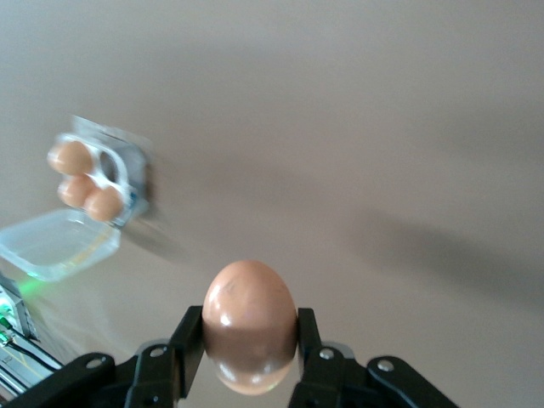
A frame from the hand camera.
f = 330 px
The breadth of the brown egg near (69, 157) is about two inches.
In this image, the depth of the brown egg near (69, 157) is roughly fifteen inches.
